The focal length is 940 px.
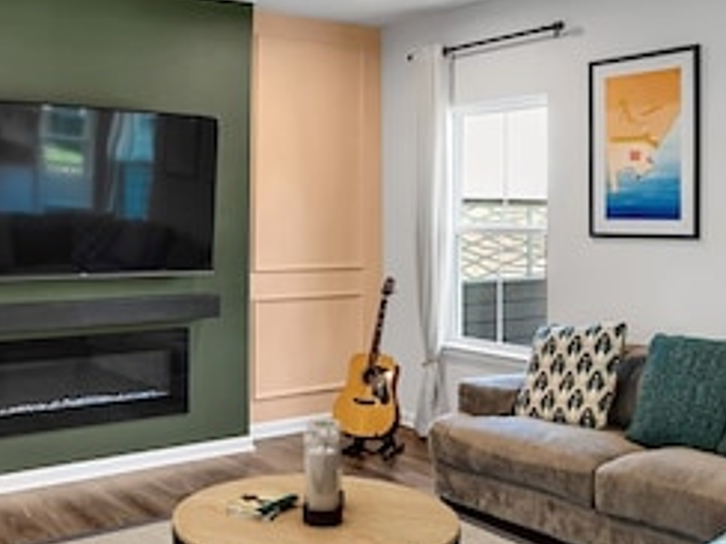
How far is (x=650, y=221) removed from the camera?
4.52m

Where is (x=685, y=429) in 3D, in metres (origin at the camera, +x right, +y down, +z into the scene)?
(1.26, 0.61, 3.83)

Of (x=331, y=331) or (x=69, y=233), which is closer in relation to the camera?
(x=69, y=233)

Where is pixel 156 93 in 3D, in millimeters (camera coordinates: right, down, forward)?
(-1124, -970, 5000)

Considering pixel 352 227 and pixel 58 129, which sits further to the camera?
pixel 352 227

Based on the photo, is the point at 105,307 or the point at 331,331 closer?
the point at 105,307

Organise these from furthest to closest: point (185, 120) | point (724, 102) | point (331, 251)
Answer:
point (331, 251) > point (185, 120) > point (724, 102)

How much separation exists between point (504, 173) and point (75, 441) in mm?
2757

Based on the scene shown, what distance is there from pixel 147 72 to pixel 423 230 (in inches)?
73.3

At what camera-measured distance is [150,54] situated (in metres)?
4.97

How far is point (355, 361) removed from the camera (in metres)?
5.44

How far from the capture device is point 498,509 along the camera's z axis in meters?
4.07

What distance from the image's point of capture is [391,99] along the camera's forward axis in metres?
6.06

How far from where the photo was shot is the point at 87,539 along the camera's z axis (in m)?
3.88

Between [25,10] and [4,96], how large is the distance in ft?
1.47

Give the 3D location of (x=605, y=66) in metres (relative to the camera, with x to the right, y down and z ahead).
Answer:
(1.18, -1.02, 4.68)

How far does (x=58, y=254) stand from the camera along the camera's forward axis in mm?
4600

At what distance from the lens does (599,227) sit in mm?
4750

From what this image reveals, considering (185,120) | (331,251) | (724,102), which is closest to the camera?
(724,102)

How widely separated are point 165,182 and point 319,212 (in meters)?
1.21

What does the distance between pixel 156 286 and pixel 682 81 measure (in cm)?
285

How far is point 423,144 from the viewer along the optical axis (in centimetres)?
564

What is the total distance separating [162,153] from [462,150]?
1.82m
